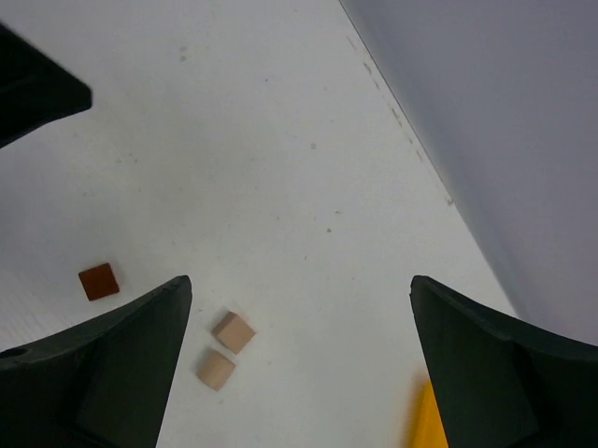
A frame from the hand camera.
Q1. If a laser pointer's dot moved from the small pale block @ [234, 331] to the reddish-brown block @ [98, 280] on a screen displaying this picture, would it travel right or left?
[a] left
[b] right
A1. [a]

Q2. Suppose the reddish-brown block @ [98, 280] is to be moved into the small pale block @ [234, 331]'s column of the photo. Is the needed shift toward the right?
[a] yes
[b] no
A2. [a]

